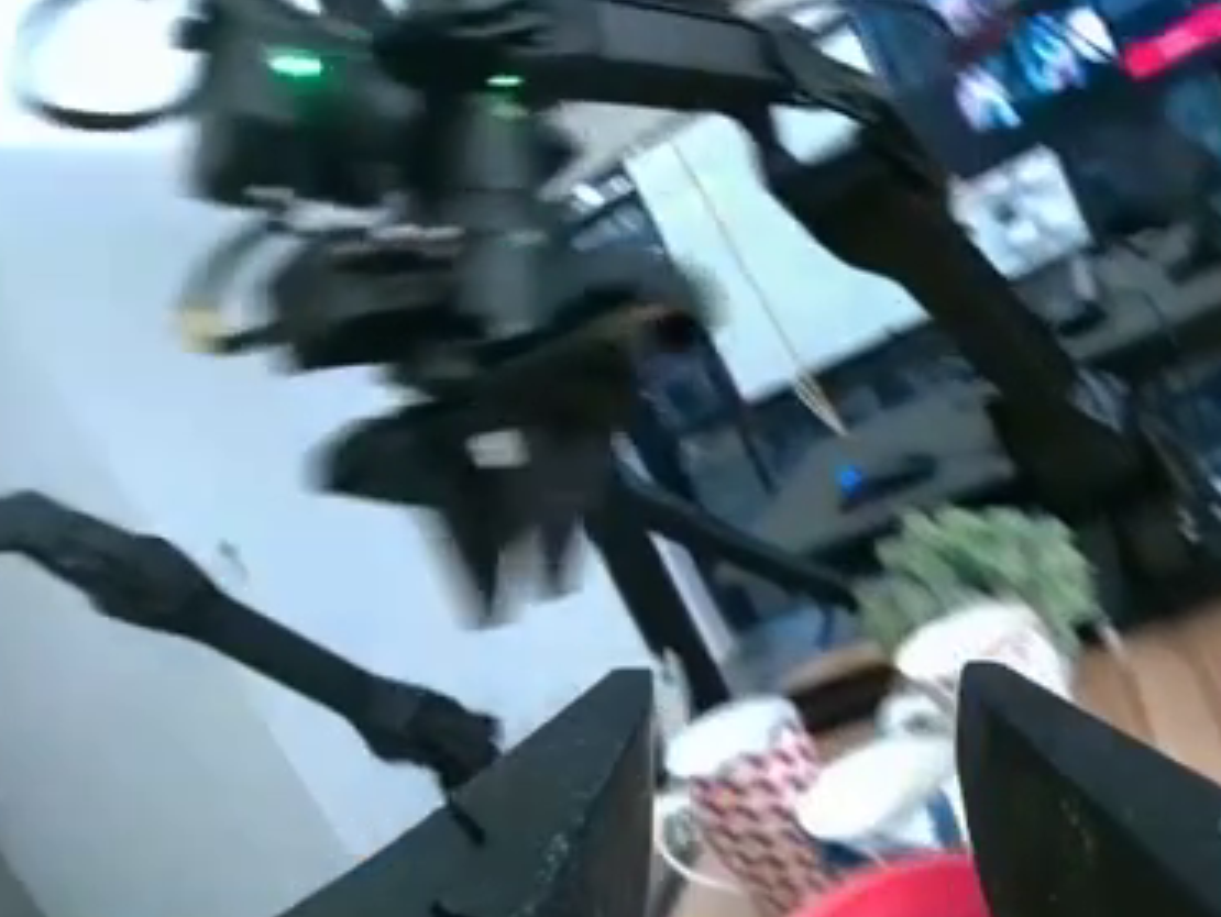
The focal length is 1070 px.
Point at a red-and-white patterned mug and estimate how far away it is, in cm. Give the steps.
Location: (744, 766)
Endpoints: (730, 702), (747, 896)
Span in the image = sqrt((747 - 730)^2 + (896 - 702)^2) = 195 px
Real span: about 11.5 cm
Depth = focal length * real span / span in the image = 1070 * 11.5 / 195 = 63.1 cm
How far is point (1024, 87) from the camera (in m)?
1.163
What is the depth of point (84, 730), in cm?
314.8
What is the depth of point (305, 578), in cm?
316.4
